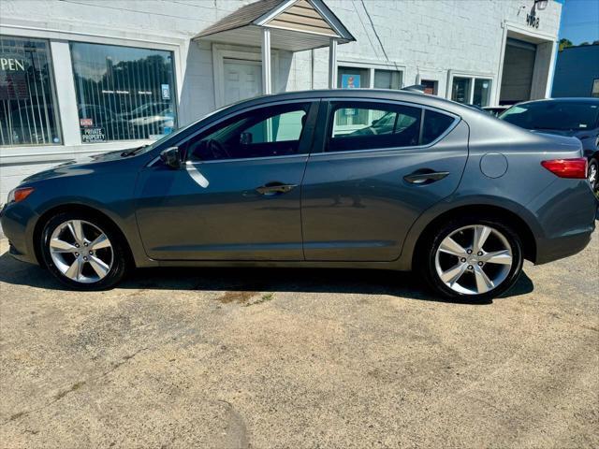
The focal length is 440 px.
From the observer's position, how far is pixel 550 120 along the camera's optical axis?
23.0ft

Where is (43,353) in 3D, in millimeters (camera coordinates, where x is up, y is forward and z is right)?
(-838, 2863, -1667)

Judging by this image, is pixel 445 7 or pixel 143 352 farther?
pixel 445 7

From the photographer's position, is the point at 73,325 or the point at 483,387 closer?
the point at 483,387

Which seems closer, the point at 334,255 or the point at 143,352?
the point at 143,352

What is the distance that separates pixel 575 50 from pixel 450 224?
31.2 m

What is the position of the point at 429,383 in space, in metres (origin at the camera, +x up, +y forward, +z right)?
(-0.91, 2.50, 0.74)

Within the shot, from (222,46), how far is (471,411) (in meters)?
7.41

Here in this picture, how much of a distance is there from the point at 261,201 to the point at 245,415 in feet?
5.23

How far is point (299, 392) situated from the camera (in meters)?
2.44

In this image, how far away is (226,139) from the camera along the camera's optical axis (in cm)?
352

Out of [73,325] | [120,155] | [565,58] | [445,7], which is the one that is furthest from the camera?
[565,58]

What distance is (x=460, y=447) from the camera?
2035 mm

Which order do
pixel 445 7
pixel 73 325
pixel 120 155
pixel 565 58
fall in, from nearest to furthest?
pixel 73 325, pixel 120 155, pixel 445 7, pixel 565 58

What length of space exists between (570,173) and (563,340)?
3.95 feet

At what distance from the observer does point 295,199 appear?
3.33 metres

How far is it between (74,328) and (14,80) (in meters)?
4.84

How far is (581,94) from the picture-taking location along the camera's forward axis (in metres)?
27.6

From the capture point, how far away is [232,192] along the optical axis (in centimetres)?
337

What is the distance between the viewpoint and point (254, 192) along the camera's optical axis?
11.0 feet

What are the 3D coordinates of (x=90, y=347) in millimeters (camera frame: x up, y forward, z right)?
(-818, 2920, -1390)

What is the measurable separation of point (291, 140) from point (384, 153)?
75 cm

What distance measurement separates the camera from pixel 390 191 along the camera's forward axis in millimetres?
3262
